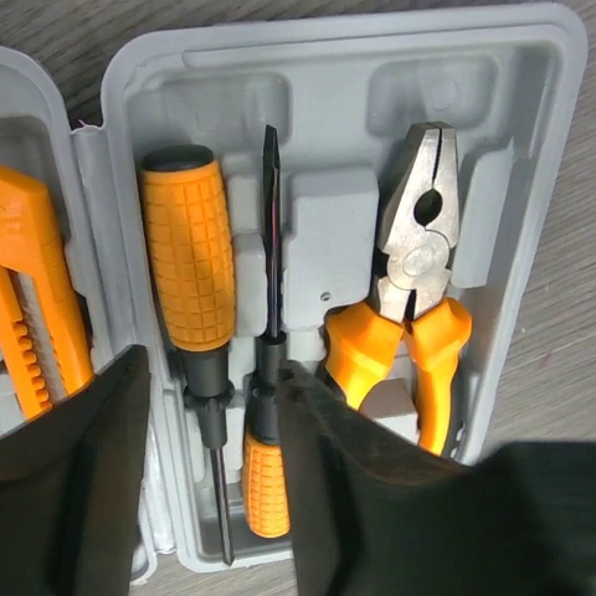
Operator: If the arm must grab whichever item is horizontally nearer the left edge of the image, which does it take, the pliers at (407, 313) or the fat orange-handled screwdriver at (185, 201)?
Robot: the fat orange-handled screwdriver
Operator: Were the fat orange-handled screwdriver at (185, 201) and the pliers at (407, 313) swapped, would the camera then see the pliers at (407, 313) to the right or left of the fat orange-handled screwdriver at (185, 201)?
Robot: left
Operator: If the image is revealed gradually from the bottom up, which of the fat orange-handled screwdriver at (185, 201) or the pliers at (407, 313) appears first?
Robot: the pliers
